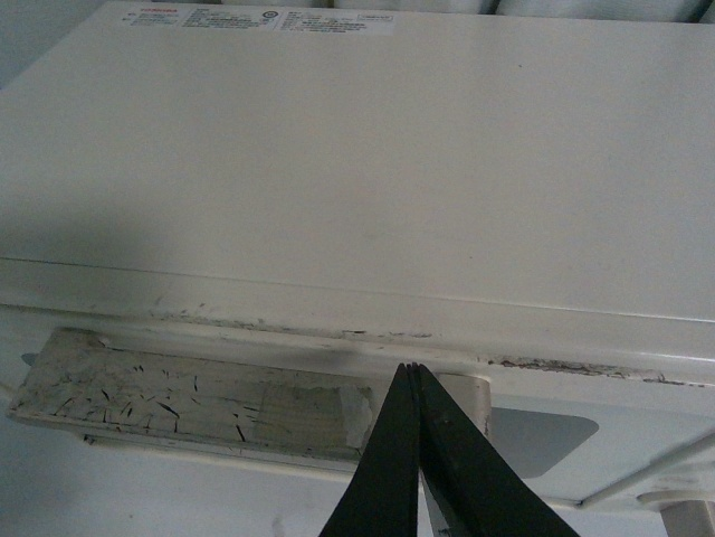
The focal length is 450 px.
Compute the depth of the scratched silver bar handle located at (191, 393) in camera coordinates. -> about 0.123 m
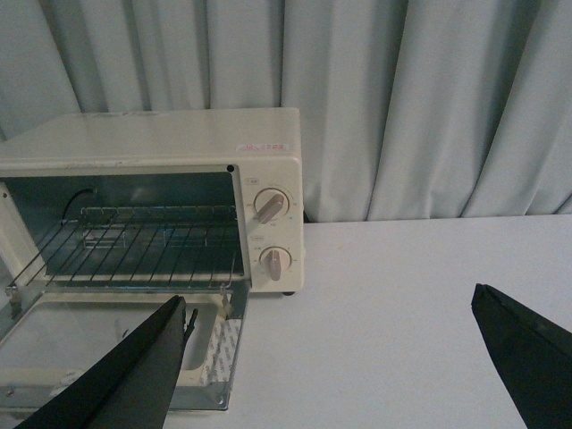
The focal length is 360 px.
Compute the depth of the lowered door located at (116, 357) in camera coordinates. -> about 0.074 m
